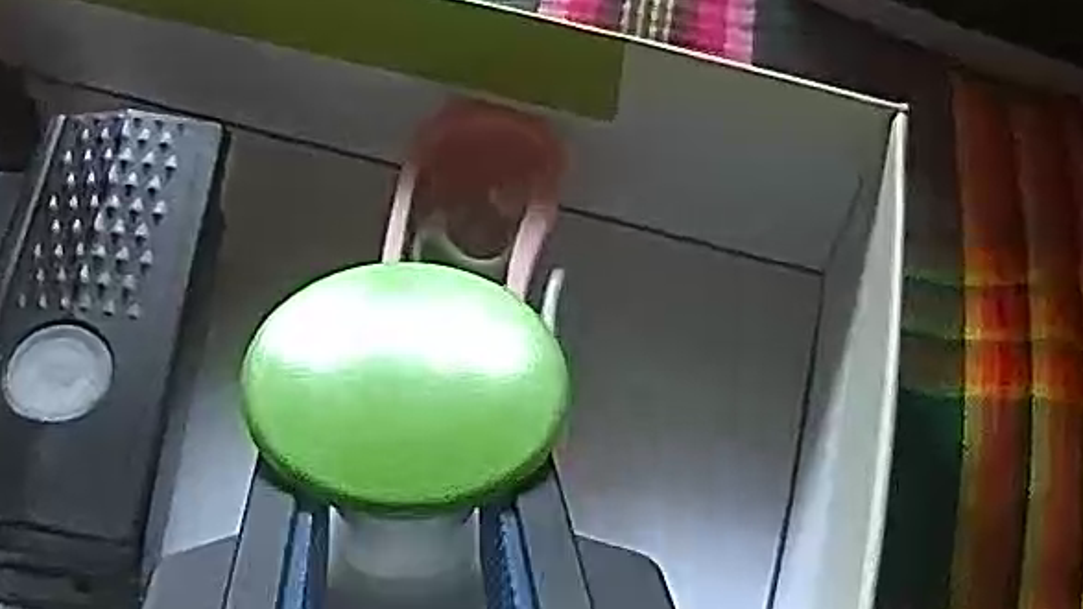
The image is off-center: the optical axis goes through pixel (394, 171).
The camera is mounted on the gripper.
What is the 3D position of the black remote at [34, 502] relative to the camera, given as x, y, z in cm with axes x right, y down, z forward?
-3.8, 3.5, 11.5

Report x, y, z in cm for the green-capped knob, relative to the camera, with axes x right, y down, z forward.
0.1, 2.1, 11.0

